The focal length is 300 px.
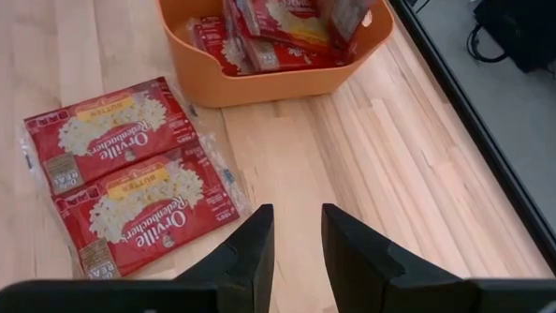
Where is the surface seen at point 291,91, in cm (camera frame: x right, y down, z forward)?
(1.8, -8.7, 40.8)

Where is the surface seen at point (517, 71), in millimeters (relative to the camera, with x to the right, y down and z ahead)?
(1596, -564, 2049)

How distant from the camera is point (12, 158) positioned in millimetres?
311

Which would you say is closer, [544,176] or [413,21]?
[413,21]

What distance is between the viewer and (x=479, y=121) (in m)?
0.490

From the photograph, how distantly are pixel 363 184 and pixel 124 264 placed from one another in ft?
0.969

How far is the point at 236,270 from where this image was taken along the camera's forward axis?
0.060m

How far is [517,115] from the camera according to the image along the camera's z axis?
72.98 inches

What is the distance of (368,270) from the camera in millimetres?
67

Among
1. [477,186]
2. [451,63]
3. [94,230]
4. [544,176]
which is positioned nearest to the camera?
[94,230]

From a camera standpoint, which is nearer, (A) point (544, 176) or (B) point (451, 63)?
(A) point (544, 176)

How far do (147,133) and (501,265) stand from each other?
484 mm

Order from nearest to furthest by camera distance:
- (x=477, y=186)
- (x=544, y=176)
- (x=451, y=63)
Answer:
(x=477, y=186)
(x=544, y=176)
(x=451, y=63)

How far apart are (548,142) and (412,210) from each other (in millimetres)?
2011

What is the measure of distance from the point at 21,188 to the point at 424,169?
1.625ft

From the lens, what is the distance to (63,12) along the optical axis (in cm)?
40.9

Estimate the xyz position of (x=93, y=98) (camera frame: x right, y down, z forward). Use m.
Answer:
(-0.219, -0.068, 0.354)

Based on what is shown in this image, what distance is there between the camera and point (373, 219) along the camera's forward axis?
387 millimetres

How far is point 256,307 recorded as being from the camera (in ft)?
0.201

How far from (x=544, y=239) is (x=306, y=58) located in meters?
0.419

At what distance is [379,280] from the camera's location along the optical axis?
6.1cm

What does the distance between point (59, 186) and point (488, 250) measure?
52.5cm

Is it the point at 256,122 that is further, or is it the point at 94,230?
the point at 256,122
